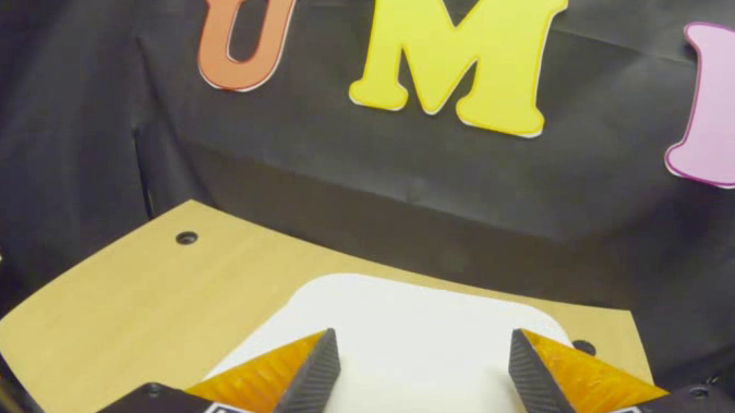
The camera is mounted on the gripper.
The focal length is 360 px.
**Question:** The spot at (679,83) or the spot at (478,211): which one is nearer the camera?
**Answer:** The spot at (679,83)

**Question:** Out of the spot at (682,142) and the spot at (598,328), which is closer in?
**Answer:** The spot at (682,142)

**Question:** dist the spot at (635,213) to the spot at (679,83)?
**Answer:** Roughly 10.3 inches

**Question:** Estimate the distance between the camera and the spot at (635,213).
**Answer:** Roughly 17.7 inches

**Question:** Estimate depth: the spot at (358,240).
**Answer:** Roughly 29.0 inches

